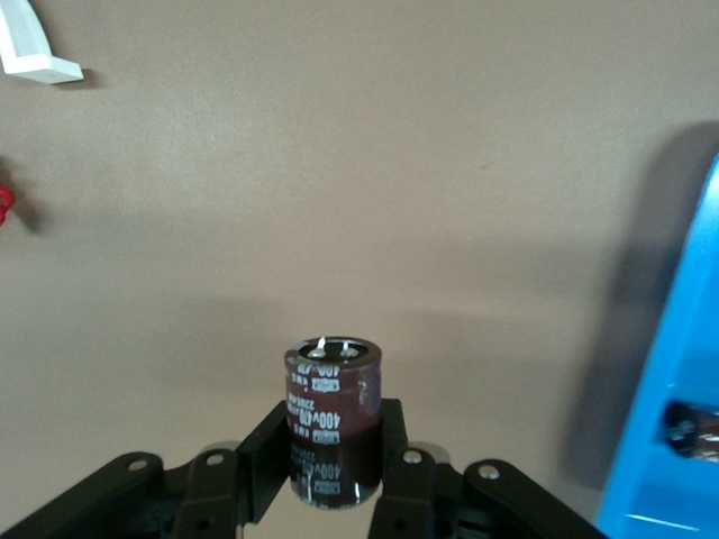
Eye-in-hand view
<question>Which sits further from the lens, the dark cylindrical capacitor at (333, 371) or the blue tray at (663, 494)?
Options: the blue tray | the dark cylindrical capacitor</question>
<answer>the blue tray</answer>
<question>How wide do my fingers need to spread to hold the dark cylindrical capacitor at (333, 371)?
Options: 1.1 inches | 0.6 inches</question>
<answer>1.1 inches</answer>
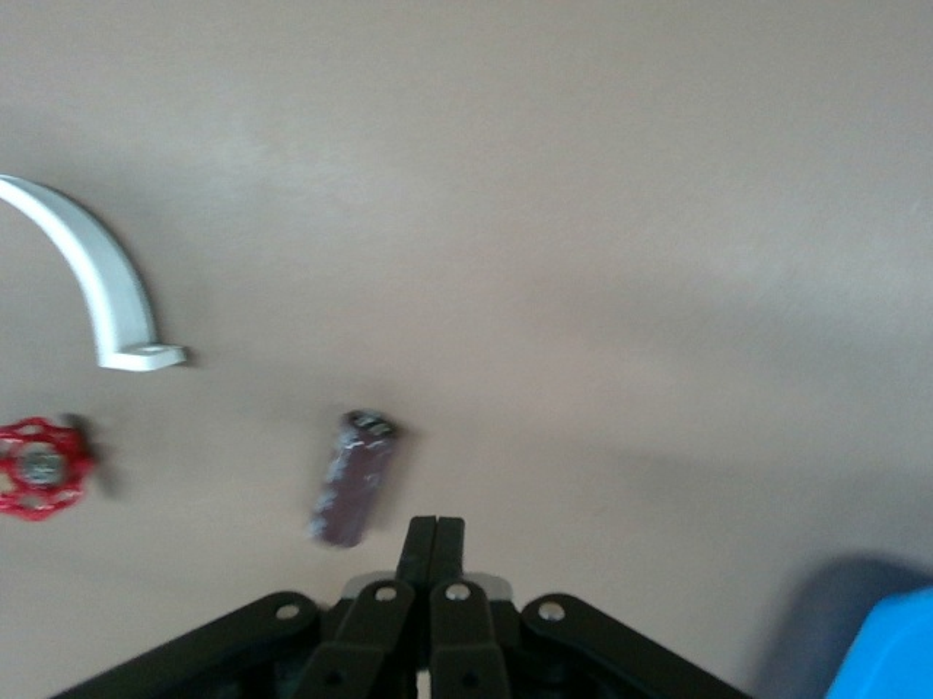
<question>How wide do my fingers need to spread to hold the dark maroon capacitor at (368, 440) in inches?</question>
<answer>1.0 inches</answer>
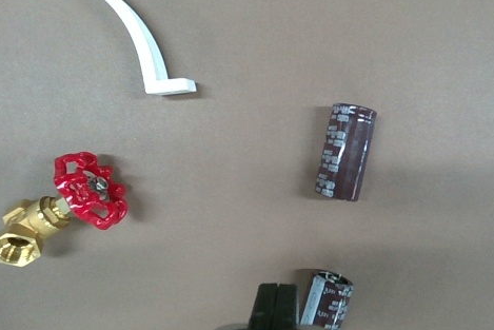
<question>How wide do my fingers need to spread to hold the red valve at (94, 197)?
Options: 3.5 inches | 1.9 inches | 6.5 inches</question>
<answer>1.9 inches</answer>
